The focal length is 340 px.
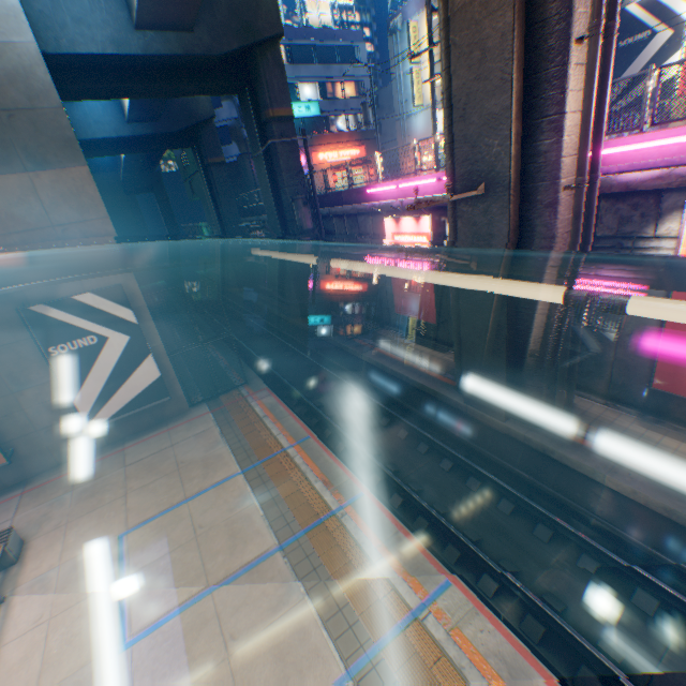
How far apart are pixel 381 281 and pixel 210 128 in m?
20.9

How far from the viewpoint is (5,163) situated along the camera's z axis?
9539 millimetres

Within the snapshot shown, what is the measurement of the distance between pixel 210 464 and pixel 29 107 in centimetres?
1135

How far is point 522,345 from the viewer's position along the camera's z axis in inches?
364

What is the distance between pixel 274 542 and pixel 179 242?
22.4ft

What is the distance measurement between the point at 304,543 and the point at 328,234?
54.5 ft

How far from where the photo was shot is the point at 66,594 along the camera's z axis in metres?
7.61

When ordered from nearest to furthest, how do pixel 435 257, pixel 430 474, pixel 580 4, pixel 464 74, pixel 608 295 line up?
pixel 608 295, pixel 435 257, pixel 580 4, pixel 464 74, pixel 430 474

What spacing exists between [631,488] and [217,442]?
37.8 feet

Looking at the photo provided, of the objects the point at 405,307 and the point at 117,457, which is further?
the point at 405,307

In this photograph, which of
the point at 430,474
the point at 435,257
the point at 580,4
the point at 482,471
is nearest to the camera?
the point at 435,257

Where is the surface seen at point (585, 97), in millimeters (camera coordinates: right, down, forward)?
(4664, -4726, 6590)

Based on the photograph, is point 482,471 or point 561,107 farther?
point 482,471

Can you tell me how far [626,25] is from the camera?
16.4m

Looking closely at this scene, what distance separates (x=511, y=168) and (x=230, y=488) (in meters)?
10.7

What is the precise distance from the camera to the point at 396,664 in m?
5.55

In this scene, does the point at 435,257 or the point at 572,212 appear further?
the point at 572,212

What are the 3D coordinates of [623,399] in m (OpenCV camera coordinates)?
(8.00, 1.61, 9.79)

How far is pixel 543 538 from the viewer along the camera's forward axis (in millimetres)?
8141

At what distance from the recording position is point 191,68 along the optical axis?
1509 cm

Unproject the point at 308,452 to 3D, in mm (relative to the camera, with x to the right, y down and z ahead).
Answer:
(-1070, 3373, 10531)

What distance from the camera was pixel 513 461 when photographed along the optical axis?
397 inches

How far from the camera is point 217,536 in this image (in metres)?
8.30
